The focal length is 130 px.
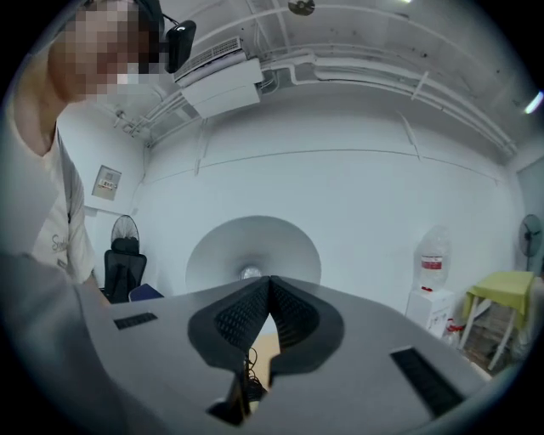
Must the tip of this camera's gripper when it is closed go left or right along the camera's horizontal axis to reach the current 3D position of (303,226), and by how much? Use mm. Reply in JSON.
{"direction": "right", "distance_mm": 263}

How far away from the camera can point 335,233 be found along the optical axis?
982mm

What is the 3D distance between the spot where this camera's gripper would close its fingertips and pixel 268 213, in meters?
1.048

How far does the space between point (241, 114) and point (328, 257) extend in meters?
2.091

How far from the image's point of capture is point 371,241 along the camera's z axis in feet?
2.934

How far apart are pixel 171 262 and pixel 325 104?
2804 millimetres

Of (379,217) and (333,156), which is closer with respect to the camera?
(379,217)

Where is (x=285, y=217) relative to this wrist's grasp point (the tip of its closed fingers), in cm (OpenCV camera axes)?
(11.1, -3.1, 100.2)

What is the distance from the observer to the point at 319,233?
3.327 ft

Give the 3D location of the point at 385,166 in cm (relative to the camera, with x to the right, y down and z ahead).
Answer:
(107.2, -46.4, 95.3)

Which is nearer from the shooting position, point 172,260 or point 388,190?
point 388,190

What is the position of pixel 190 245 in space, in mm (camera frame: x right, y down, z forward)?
(-944, 351, 1305)

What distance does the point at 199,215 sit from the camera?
53.18 inches

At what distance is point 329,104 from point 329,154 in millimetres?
816

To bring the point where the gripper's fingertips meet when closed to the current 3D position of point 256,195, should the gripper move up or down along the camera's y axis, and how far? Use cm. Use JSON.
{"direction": "up", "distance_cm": 24.1}

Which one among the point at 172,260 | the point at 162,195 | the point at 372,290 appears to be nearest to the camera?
the point at 372,290

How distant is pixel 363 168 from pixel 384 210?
42.2 centimetres

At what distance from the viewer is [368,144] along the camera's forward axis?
1.029m

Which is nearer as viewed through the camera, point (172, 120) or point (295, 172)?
point (295, 172)

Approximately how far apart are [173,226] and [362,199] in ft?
7.029

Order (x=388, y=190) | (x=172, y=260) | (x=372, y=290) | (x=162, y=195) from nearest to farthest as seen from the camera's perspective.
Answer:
(x=372, y=290) < (x=388, y=190) < (x=172, y=260) < (x=162, y=195)

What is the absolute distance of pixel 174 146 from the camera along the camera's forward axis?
5.909ft

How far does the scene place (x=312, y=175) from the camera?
1115 mm

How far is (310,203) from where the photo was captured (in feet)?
3.527

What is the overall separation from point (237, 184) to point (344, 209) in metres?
1.050

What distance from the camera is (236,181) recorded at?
1305 mm

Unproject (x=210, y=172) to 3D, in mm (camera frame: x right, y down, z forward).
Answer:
(-768, -531, 1436)
